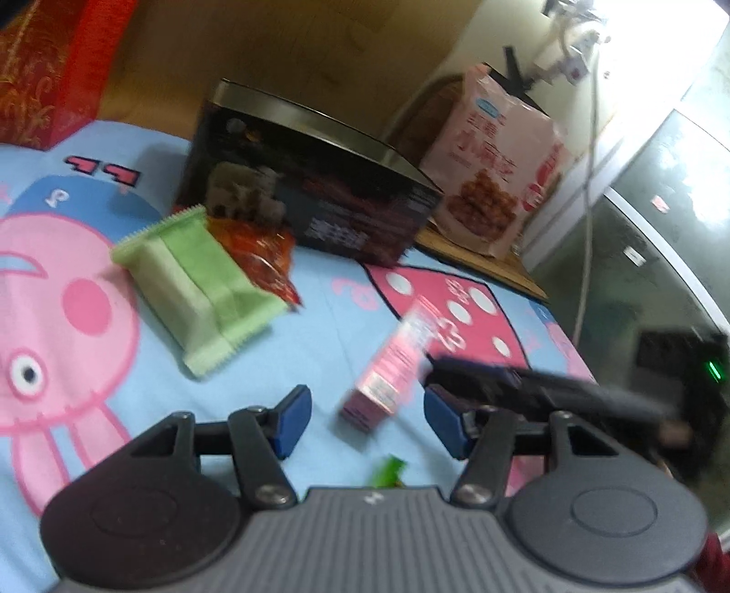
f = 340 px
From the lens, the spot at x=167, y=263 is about 0.140 m away.
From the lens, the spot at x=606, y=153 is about 0.506 m away.
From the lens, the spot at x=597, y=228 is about 0.546 m away.
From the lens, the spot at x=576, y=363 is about 0.438 m away.
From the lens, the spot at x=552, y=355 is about 0.399 m away.
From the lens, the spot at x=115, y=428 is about 0.099 m away.
